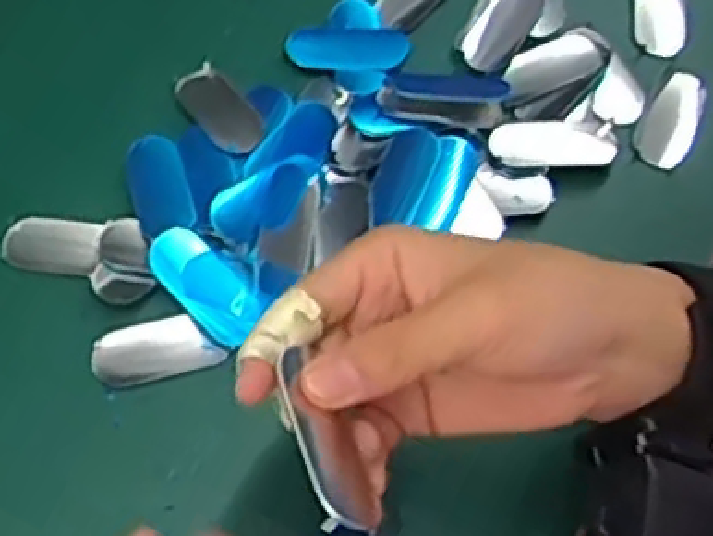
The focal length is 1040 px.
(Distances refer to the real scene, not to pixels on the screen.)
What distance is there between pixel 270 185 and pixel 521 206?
11.3 cm

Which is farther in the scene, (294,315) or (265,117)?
(265,117)

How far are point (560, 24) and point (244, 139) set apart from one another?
17.4 cm

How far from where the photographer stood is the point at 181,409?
1.401ft

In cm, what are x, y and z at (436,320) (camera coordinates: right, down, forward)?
(2.3, 1.5, 31.1)

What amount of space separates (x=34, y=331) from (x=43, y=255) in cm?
3.8

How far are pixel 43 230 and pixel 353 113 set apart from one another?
153 mm

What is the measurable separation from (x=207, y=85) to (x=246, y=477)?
7.35 inches

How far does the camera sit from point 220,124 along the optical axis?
0.475m

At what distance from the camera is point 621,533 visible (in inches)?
13.53

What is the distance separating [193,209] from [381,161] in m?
0.090

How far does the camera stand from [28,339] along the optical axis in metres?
0.425

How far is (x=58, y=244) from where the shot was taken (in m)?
0.448

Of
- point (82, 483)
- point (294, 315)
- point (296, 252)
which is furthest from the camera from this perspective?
point (296, 252)

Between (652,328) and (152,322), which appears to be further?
(152,322)

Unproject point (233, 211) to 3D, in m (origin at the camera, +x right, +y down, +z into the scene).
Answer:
(-0.053, -0.024, 0.447)

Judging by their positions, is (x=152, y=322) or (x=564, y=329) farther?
(x=152, y=322)

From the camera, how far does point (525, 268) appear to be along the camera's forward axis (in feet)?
1.083

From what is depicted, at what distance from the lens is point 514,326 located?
31.6 centimetres

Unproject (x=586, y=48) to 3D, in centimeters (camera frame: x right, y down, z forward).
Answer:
(11.1, -10.6, 51.3)

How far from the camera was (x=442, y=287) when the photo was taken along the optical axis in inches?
13.08

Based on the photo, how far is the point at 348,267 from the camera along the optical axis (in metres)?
0.335

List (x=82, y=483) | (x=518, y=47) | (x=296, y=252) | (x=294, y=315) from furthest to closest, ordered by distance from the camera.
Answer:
(x=518, y=47), (x=296, y=252), (x=82, y=483), (x=294, y=315)
